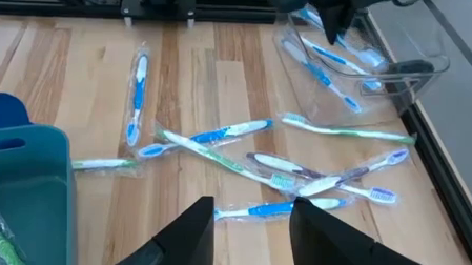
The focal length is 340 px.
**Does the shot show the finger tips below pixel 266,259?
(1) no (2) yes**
1

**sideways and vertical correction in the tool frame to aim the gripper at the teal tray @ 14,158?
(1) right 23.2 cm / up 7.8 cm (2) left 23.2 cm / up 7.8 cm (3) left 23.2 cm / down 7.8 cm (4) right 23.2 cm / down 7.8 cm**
3

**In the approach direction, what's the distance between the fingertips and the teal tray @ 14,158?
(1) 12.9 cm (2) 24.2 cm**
2

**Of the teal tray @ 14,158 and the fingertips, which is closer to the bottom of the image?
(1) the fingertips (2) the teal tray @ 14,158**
1

